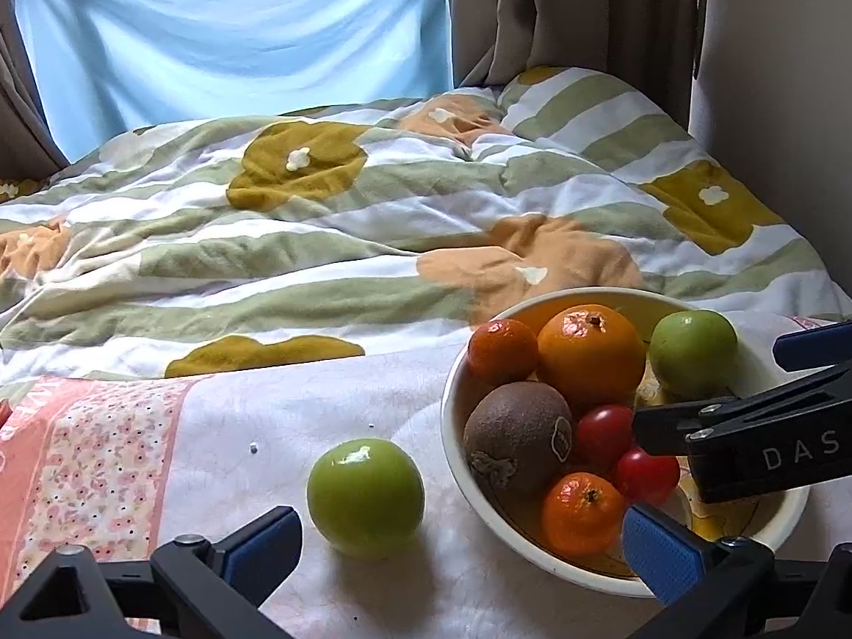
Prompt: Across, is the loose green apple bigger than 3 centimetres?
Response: Yes.

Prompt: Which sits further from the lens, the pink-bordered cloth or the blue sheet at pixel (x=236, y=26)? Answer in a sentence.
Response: I'd go with the blue sheet.

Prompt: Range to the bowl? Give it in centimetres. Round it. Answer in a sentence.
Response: It's 21 centimetres away.

